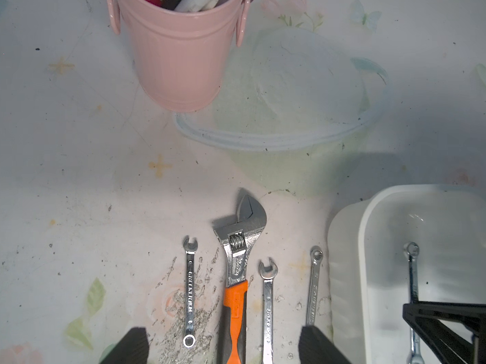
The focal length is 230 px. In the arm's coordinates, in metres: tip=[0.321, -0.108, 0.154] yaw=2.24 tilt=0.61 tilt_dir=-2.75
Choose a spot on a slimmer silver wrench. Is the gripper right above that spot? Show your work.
Slimmer silver wrench: pixel (190, 247)
Spot straight below the gripper: (196, 268)
Error right in the image ≈ -0.007 m
Error up in the image ≈ 0.021 m
Image right, in the arm's axes = (cos(yaw), sin(yaw)) = (cos(2.24), sin(2.24)) = (-0.620, 0.784)
Image up, in the arm's axes = (-sin(yaw), cos(yaw)) = (-0.784, -0.620)
Move = error right × image right + error up × image up = -0.007 × (-0.620, 0.784) + 0.021 × (-0.784, -0.620) = (-0.012, -0.019) m
Goal = tip + move = (0.321, -0.108) + (-0.012, -0.019) = (0.309, -0.127) m
Distance to move = √((-0.012)² + (-0.019)²) = 0.022 m
Lined up (within 0.02 m)? 0.022 ≥ 0.02, so no
